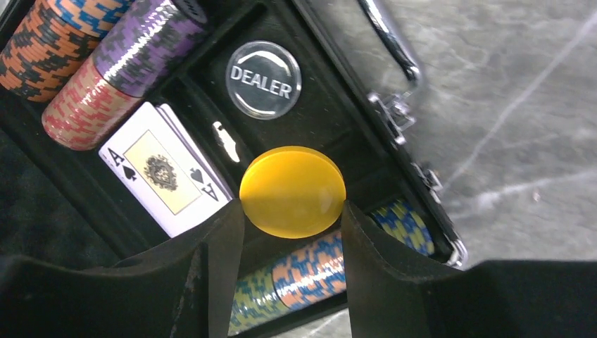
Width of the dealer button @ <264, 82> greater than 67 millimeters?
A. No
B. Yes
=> A
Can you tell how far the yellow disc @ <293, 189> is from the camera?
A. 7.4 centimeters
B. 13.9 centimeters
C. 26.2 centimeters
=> B
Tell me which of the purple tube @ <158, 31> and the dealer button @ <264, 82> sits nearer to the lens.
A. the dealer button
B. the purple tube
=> B
